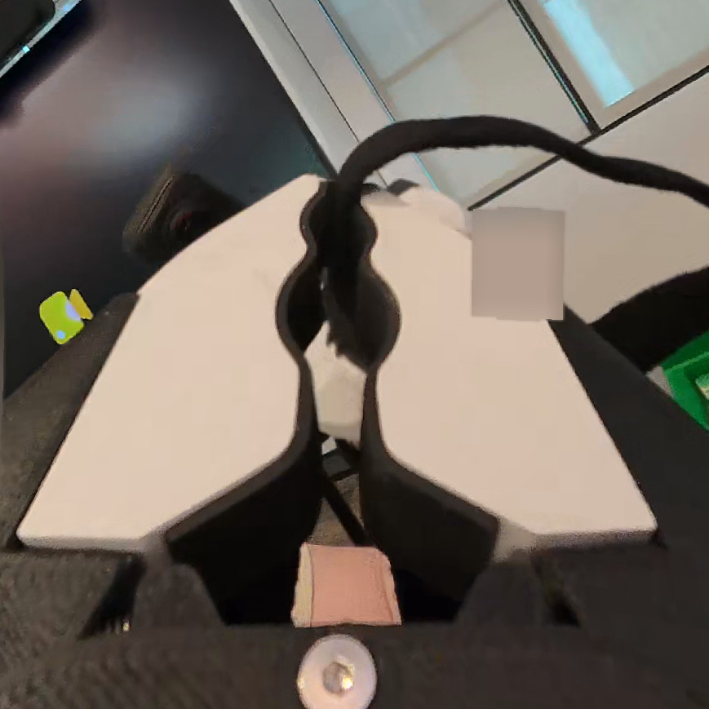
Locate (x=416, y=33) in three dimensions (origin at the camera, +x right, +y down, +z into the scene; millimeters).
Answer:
(278, -1441, 2721)

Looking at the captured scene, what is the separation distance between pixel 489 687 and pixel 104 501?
40 mm

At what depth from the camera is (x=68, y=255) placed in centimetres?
180.7

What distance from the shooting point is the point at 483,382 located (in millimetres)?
84

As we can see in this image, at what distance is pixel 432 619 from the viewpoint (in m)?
0.432

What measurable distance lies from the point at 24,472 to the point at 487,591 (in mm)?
49

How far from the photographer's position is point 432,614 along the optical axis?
0.434 m

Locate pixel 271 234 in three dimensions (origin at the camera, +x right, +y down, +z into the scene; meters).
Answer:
(-0.014, -0.020, 0.106)

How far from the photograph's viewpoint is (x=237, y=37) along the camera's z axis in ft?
4.707

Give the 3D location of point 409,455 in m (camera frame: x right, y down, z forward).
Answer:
(0.006, 0.010, 0.076)

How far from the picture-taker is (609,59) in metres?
2.555

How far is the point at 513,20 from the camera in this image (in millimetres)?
2594

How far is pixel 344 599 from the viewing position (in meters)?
0.482

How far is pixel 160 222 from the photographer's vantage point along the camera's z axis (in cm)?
26.5
